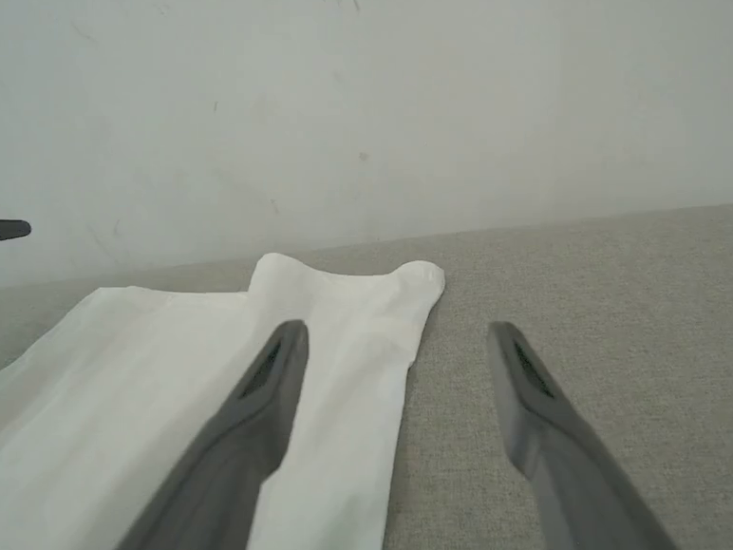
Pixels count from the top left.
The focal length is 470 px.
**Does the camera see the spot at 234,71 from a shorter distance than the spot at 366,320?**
no

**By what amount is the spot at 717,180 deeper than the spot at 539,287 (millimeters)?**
That's about 171 millimetres.

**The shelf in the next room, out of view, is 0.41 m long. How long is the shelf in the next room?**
0.41 m

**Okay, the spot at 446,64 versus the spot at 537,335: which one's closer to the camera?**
The spot at 537,335, it seems.

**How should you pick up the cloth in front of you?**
Pinch a raised fold or an edge gently between your fingers and lift it slowly.

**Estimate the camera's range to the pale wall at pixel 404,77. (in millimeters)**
It's 475 millimetres away.

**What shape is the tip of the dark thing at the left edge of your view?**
It is narrow with a rounded end.

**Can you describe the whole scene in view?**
A piece of white fabric lies on a grey, woven-looking surface, with a pale, lightly marked wall behind it. Two grey gripper fingers reach in from the bottom, and the tip of something dark shows at the left edge.

